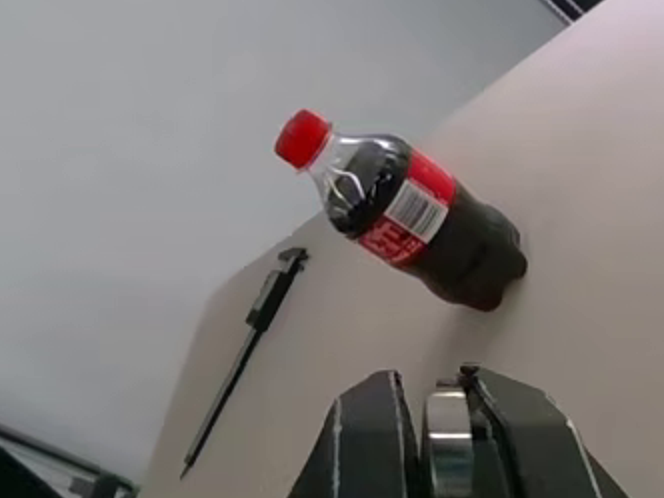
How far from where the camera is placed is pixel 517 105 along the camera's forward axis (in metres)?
0.534

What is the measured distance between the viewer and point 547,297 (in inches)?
16.06

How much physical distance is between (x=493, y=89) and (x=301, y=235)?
0.262m

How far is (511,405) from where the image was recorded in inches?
3.14

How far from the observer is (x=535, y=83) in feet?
1.738

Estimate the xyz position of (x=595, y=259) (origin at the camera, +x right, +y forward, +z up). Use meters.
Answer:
(0.132, 0.393, -0.006)

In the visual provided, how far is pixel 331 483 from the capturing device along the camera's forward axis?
0.071m

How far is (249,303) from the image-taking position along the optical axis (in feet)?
2.593

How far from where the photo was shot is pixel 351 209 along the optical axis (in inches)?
16.08

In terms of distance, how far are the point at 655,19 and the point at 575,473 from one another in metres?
0.440

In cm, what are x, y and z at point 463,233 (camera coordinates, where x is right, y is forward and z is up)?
(6.9, 41.6, 0.8)

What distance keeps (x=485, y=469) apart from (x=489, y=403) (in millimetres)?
10

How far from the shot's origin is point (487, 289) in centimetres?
43.1

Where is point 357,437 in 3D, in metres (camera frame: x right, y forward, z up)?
(0.003, 0.077, -0.019)

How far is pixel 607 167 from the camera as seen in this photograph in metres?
0.421

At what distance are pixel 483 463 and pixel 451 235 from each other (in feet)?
1.133
